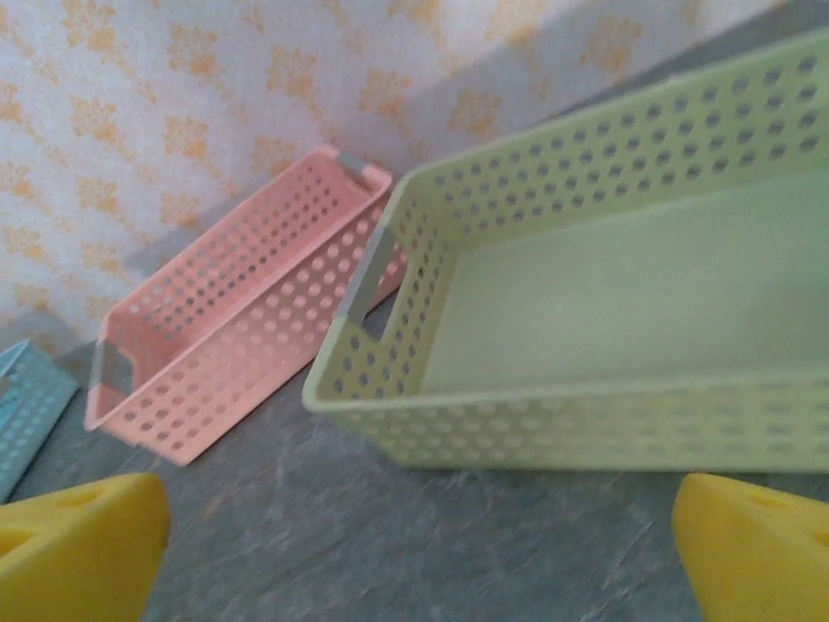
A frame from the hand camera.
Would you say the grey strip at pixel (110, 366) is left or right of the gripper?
For the grey strip at pixel (110, 366), it's left.

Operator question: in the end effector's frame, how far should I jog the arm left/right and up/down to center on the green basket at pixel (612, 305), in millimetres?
Move 117 millimetres to the right and 62 millimetres down.

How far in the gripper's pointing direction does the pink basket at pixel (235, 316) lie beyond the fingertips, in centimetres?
26.2 centimetres more.

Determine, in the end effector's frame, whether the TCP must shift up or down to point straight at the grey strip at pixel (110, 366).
In the end effector's frame, the vertical direction toward the grey strip at pixel (110, 366) is down.

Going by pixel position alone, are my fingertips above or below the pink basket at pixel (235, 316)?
The fingertips appear below the pink basket at pixel (235, 316) in the image.

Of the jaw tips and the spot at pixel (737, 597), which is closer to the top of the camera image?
The jaw tips are closer to the top edge than the spot at pixel (737, 597).

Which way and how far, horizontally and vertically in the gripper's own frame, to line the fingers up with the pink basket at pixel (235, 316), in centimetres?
The sideways and vertical offset from the gripper's axis to the pink basket at pixel (235, 316) is 13.6 centimetres to the left and 9.7 centimetres down.

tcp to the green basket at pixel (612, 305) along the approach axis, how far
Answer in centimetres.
It's 20.9 centimetres.

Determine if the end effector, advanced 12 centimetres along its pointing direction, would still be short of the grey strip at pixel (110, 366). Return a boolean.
True

